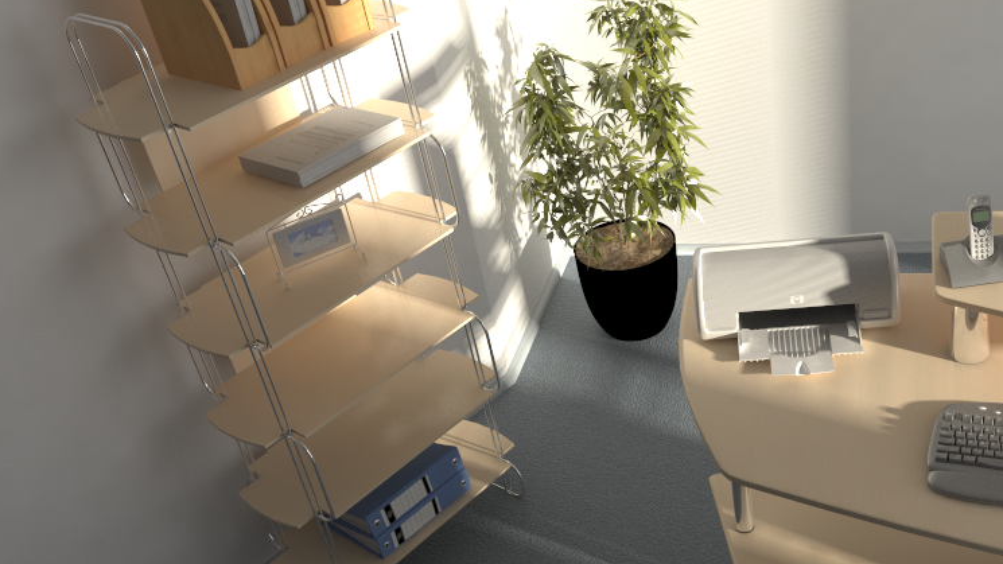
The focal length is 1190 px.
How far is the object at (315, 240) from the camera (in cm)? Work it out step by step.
Opposite edges: (272, 252), (353, 224)
Real size ≈ 19.6 cm
Apparent size = √((353 - 272)² + (252 - 224)²) = 86 px
Distance from the camera = focal length × real size / apparent size = 1190 × 19.6 / 86 = 271.2 cm
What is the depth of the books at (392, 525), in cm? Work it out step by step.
Opposite edges: (335, 529), (469, 475)
Real size ≈ 38.5 cm
Apparent size = √((469 - 335)² + (529 - 475)²) = 144 px
Distance from the camera = focal length × real size / apparent size = 1190 × 38.5 / 144 = 318.2 cm
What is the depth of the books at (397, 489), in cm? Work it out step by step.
Opposite edges: (346, 532), (455, 446)
Real size ≈ 36.8 cm
Apparent size = √((455 - 346)² + (532 - 446)²) = 139 px
Distance from the camera = focal length × real size / apparent size = 1190 × 36.8 / 139 = 315.1 cm
